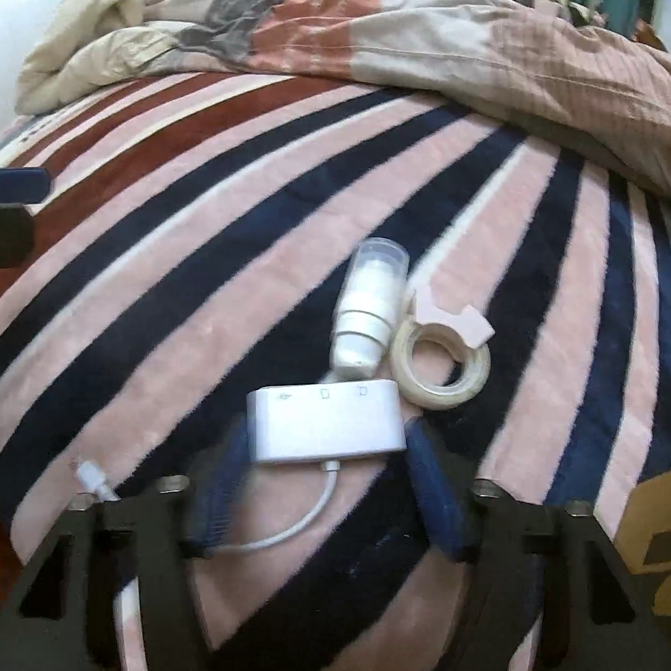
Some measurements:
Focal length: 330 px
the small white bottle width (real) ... 25 millimeters
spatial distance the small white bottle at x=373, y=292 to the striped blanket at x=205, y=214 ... 117 millimeters
